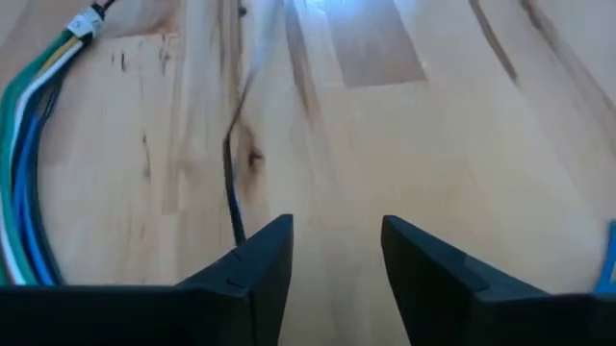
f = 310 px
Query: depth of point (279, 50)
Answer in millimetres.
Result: 173 millimetres
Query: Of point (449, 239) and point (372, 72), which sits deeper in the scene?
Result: Point (372, 72)
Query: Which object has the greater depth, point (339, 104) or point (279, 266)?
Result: Point (339, 104)
